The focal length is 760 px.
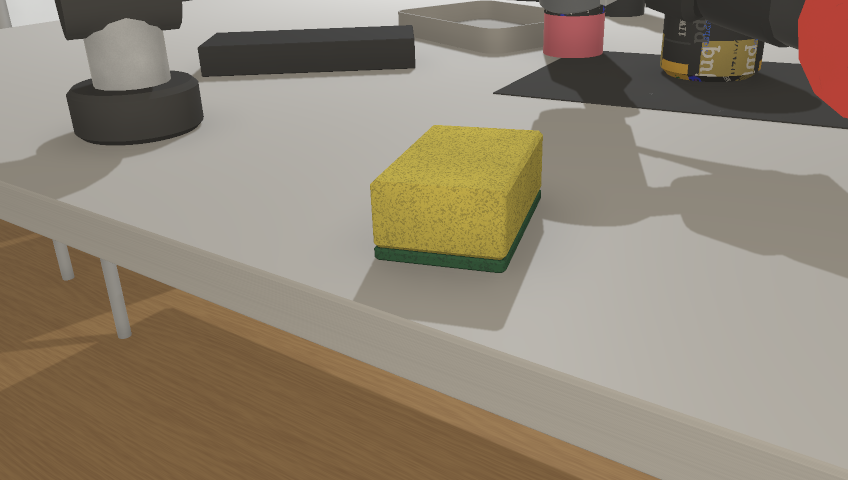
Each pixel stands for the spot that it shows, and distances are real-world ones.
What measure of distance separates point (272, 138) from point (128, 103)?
0.10m

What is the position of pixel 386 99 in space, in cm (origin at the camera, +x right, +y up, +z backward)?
(-3.1, 11.6, -62.6)

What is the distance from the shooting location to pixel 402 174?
34.0 cm

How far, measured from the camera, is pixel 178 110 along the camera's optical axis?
1.761ft

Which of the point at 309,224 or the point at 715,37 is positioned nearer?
the point at 309,224

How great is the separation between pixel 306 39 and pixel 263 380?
89.4cm

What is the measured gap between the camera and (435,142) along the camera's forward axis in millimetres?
382

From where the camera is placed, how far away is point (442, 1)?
1.20m

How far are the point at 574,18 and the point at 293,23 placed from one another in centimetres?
44.7

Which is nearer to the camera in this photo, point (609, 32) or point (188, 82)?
point (188, 82)

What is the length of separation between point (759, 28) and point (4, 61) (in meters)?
0.78

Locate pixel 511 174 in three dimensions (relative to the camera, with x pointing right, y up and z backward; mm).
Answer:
(39, 29, -335)

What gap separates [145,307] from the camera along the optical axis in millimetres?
1757

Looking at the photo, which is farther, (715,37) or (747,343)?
(715,37)

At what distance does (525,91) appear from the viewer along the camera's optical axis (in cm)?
63.0

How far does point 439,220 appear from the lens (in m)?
0.33

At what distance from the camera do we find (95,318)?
67.64 inches
